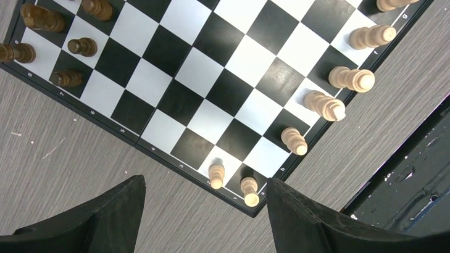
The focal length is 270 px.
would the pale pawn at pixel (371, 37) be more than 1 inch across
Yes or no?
no

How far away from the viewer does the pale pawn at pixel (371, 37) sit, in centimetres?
18.9 centimetres

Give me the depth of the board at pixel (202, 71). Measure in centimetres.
23.2 centimetres

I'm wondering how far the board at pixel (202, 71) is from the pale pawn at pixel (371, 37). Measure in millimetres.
130 millimetres

